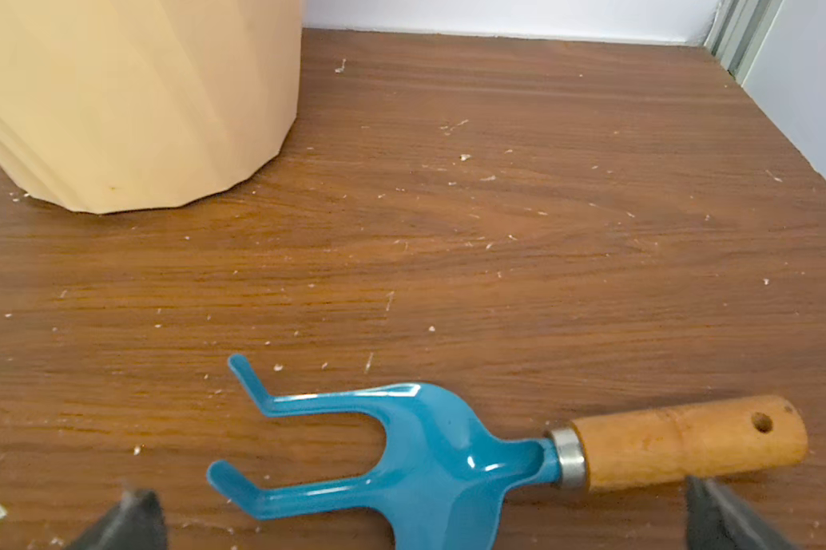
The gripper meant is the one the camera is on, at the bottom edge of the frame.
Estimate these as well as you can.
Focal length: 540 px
Query: Looking at the gripper, is the blue garden fork at (444, 474) off to its left or its right?
Result: right
Query: Distance the end effector must still advance to draw level with the blue garden fork at (444, 474)? Round it.
Result: ~6 centimeters
